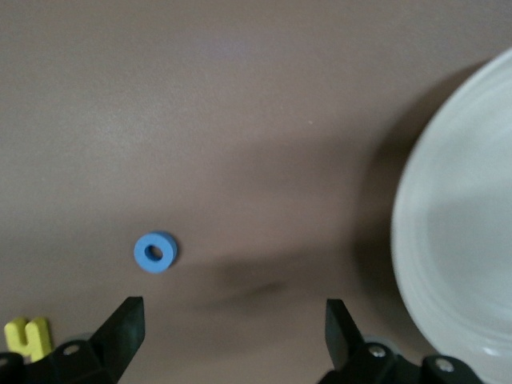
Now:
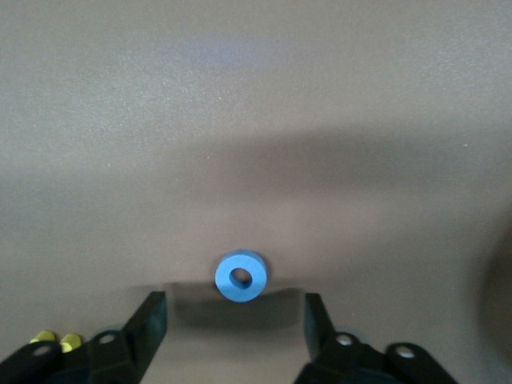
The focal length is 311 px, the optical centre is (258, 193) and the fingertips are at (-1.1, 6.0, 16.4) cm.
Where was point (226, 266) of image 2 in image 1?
[141, 242]
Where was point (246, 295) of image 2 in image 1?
[157, 267]
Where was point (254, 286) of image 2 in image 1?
[164, 259]
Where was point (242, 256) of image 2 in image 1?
[154, 235]
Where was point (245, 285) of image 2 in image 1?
[157, 259]
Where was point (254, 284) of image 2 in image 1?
[164, 258]
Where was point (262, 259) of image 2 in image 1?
[173, 239]
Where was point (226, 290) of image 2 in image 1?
[142, 261]
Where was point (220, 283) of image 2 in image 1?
[137, 256]
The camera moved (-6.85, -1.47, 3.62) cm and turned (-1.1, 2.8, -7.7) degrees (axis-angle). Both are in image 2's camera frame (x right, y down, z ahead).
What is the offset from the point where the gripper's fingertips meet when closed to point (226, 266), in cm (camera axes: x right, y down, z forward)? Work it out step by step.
Match in image 1: (141, 242)
Lens distortion: small
Without the rotation = (141, 242) rotated by (1.1, -2.8, 7.7) degrees = (118, 219)
Parallax in x = 118 − 226 = -108 px
Pixels from centre = 118 − 258 = -140 px
Depth = (focal length × move right − pixels from centre × move ahead) ÷ parallax = (311 × (-6.85) − (-140) × 3.62) ÷ (-108) = (-2130.35 − (-506.8)) ÷ (-108) = -1623.55 ÷ (-108) = 15.0 cm
Right of the camera = (x − centre x) × depth ÷ focal length = (226 − 258) × 15.0 ÷ 311 = -1.5 cm
Down from the camera = (y − centre y) × depth ÷ focal length = (266 − 193) × 15.0 ÷ 311 = 3.5 cm
Offset = (right, down, depth) − fingertips = (-1.5, 3.5, 15.0) − (-1.1, 6.0, 16.4) = (-0.4, -2.5, -1.4) cm
If I closed now, would that point be between the fingertips? no
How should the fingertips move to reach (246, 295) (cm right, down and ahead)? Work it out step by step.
Match in image 1: (157, 267)
Lens distortion: small
Without the rotation = (157, 267) rotated by (1.1, -2.8, 7.7) degrees = (132, 247)
Parallax in x = 132 − 246 = -114 px
Pixels from centre = 132 − 258 = -126 px
Depth = (focal length × move right − pixels from centre × move ahead) ÷ parallax = (311 × (-6.85) − (-126) × 3.62) ÷ (-114) = (-2130.35 − (-456.12)) ÷ (-114) = -1674.23 ÷ (-114) = 14.7 cm
Right of the camera = (x − centre x) × depth ÷ focal length = (246 − 258) × 14.7 ÷ 311 = -0.6 cm
Down from the camera = (y − centre y) × depth ÷ focal length = (295 − 193) × 14.7 ÷ 311 = 4.8 cm
Offset = (right, down, depth) − fingertips = (-0.6, 4.8, 14.7) − (-1.1, 6.0, 16.4) = (0.5, -1.2, -1.7) cm
If I closed now, would that point be between the fingertips? maybe
